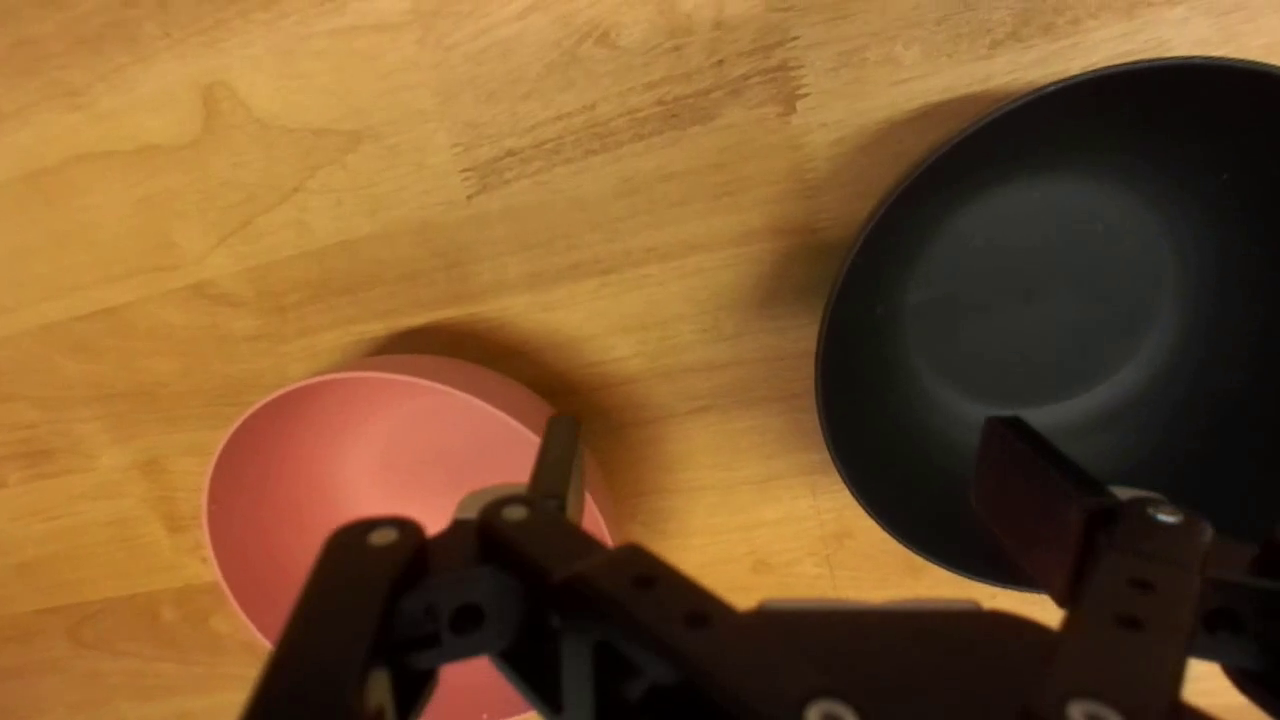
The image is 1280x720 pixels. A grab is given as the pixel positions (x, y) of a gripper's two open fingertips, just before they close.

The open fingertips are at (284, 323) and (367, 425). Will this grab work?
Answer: Yes

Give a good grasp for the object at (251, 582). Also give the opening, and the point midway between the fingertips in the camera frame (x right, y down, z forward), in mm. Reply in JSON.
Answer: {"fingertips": [[227, 365], [377, 485]], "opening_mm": 77, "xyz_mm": [-141, 26, 306]}

